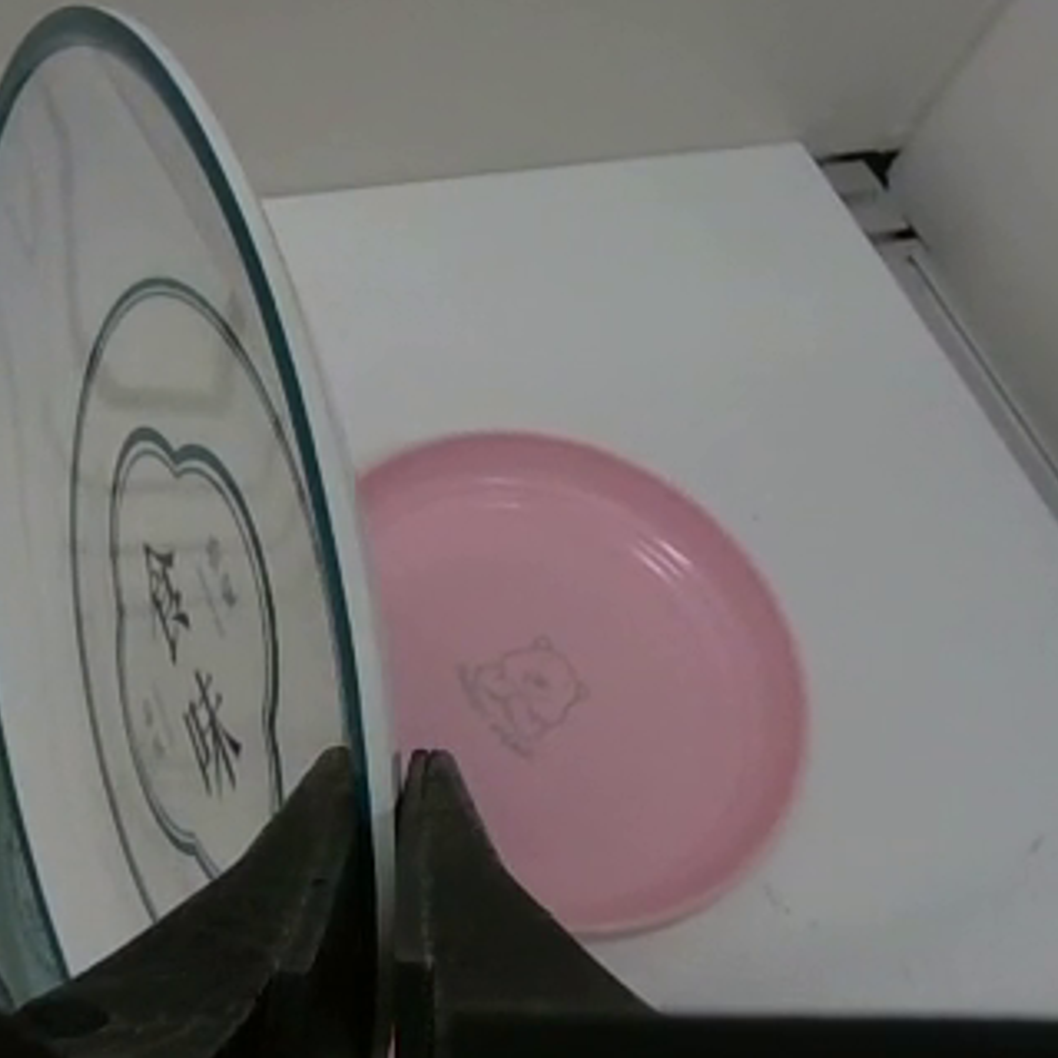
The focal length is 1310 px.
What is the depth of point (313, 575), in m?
0.155
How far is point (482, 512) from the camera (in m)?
0.519
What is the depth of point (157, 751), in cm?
21.7
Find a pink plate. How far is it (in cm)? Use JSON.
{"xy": [588, 641], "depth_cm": 50.5}
